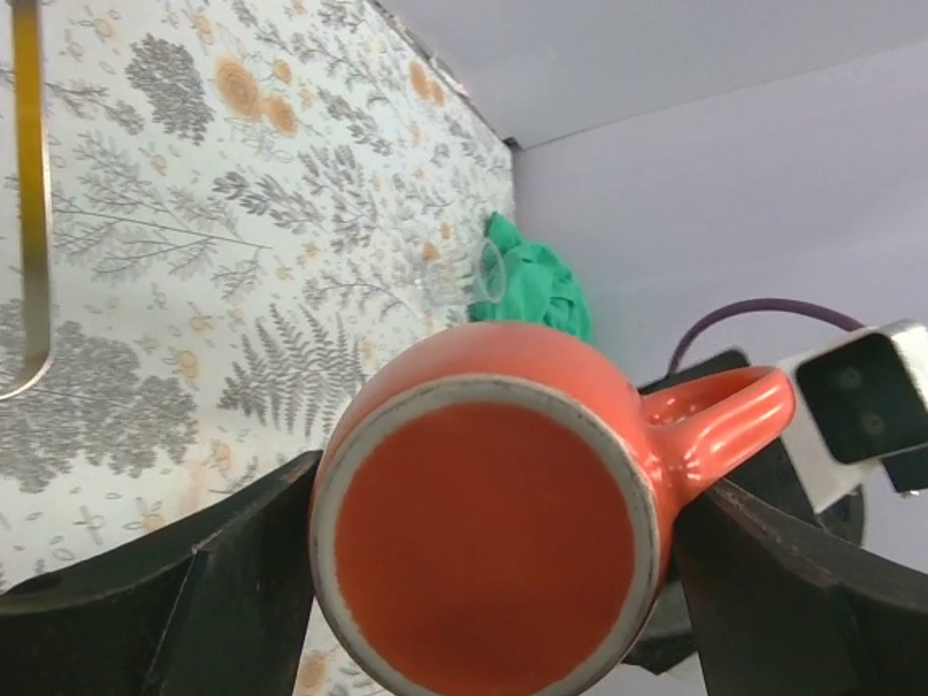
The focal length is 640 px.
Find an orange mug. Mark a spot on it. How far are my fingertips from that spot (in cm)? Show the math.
Where the fingertips would meet: at (498, 470), depth ≈ 14.9 cm
Orange mug: at (504, 485), depth ≈ 10.4 cm
Ahead = object depth - fingertip depth = 10.4 - 14.9 = -4.5 cm
Right of the fingertips ≈ 0.1 cm
Down from the fingertips ≈ -0.3 cm
Total distance = √(ahead² + right² + down²) = √((-4.5)² + 0.1² + (-0.3)²) = 4.5 cm
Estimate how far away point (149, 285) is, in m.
0.35
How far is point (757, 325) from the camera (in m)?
0.81
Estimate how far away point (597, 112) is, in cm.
88.3
